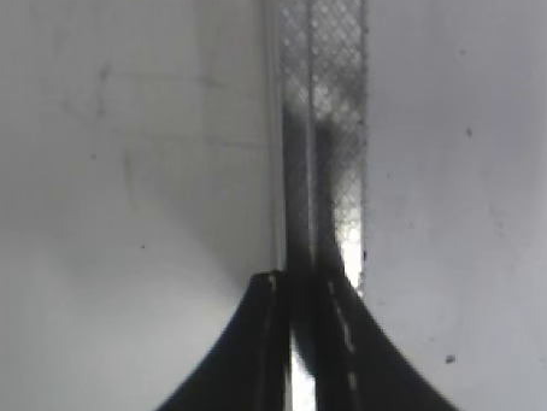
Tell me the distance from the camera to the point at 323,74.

108 mm

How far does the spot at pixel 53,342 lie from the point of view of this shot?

129 mm

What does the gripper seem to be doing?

Possibly reaching for or gripping the silver strip

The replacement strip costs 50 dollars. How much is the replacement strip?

50 dollars

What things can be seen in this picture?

Black gripper fingers, a shiny silver strip with a crosshatched texture, and pale grey surfaces with dark specks and marks.

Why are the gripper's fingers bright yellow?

The gripper's fingers aren't yellow; they're black.

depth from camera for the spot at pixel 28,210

118 mm

